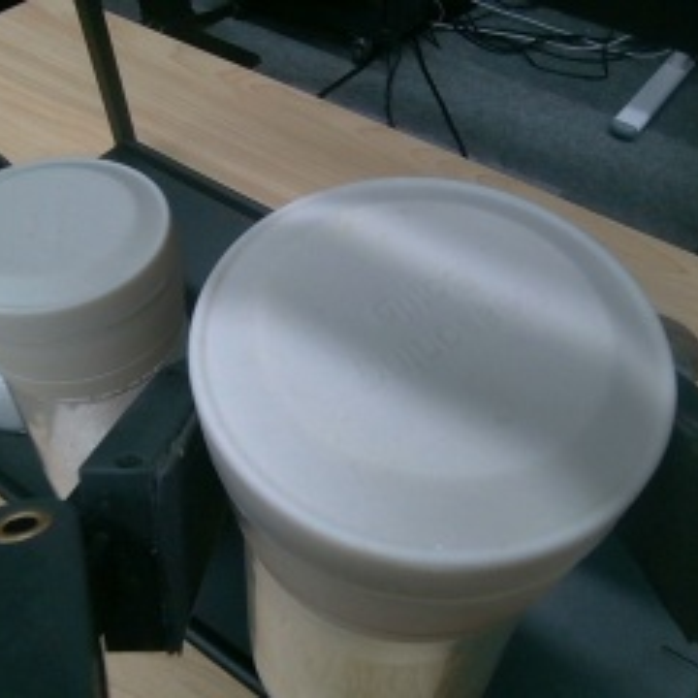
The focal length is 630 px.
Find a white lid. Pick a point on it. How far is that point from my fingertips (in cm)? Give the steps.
Where the fingertips would meet: at (400, 398), depth ≈ 11.2 cm
White lid: at (50, 254), depth ≈ 14.6 cm
Forward = object depth - fingertip depth = 14.6 - 11.2 = 3.4 cm
Right of the fingertips ≈ -7.8 cm
Down from the fingertips ≈ -3.1 cm
Distance = sqrt(forward^2 + right^2 + down^2) = sqrt(3.4^2 + (-7.8)^2 + (-3.1)^2) = 9.1 cm
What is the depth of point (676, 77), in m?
1.728
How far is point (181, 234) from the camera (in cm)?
35.2
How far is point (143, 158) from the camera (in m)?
0.386
